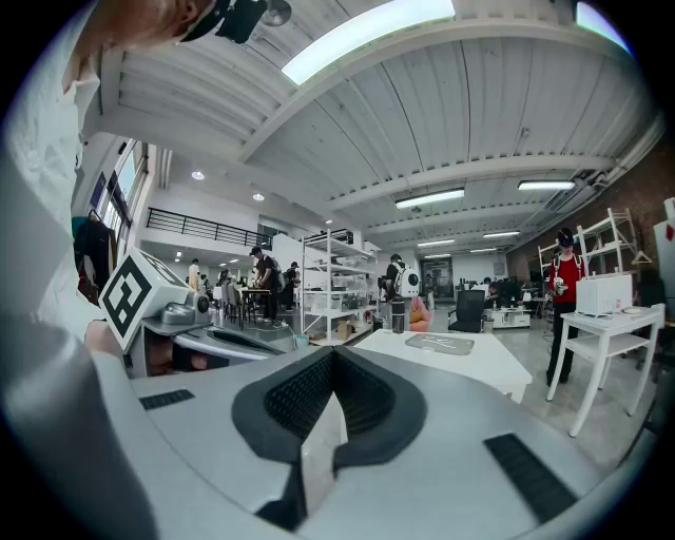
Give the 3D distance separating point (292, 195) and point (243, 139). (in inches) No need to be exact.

50

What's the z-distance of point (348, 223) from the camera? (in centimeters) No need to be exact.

408

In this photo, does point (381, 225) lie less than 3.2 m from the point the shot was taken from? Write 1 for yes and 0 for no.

0

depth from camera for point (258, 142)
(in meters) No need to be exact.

1.51

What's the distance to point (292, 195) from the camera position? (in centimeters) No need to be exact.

277

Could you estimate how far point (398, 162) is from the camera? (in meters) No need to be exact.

2.14

